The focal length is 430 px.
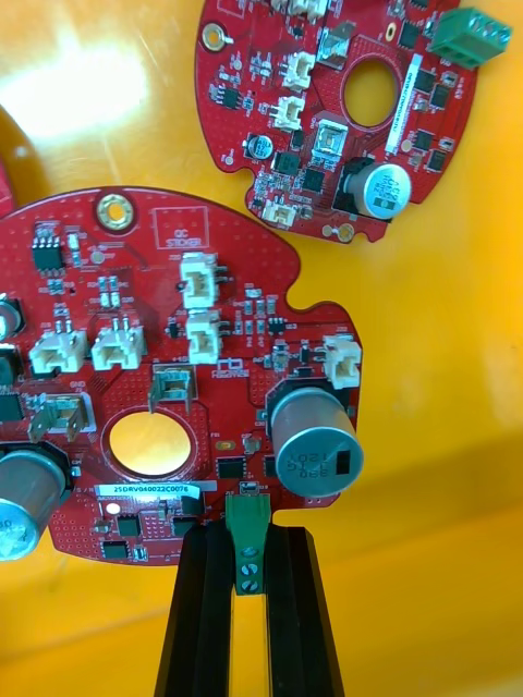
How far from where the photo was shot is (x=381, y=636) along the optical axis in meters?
0.177

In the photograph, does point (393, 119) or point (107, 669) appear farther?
point (107, 669)

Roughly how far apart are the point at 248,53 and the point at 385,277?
0.284 feet

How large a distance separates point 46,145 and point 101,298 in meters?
0.074

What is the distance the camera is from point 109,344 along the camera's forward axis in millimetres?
90

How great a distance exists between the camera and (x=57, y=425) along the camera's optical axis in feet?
0.319

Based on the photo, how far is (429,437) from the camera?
18.9 cm

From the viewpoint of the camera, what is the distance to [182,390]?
0.097 m

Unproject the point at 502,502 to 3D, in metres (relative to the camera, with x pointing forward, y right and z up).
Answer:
(0.206, 0.122, -0.080)

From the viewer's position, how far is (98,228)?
8.4cm

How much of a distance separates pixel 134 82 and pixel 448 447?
0.188 metres

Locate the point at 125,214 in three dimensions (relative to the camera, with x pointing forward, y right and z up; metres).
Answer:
(0.083, -0.024, 0.024)

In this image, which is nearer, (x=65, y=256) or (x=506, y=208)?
(x=65, y=256)

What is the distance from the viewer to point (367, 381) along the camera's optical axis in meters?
0.175

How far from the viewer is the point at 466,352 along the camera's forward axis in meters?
0.175

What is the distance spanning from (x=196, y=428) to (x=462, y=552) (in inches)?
6.60

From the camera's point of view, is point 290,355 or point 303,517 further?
point 303,517

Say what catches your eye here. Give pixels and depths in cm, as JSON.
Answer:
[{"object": "round red circuit board", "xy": [163, 359], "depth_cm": 9.6}]
